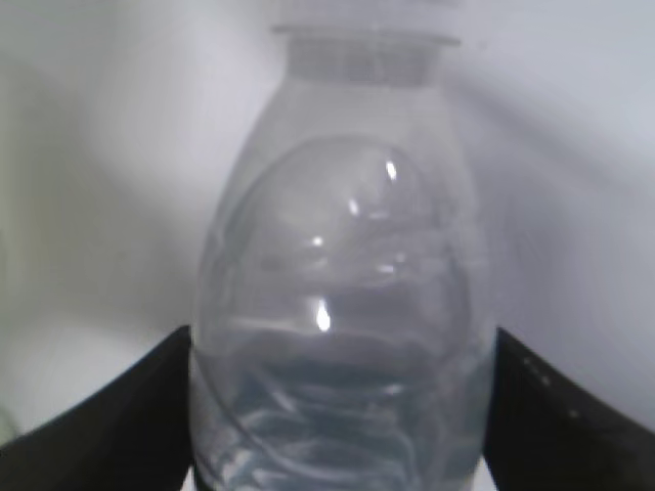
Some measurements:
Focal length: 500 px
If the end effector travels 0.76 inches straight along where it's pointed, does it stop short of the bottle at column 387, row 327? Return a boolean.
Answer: false
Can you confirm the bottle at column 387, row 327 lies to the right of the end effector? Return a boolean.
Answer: true
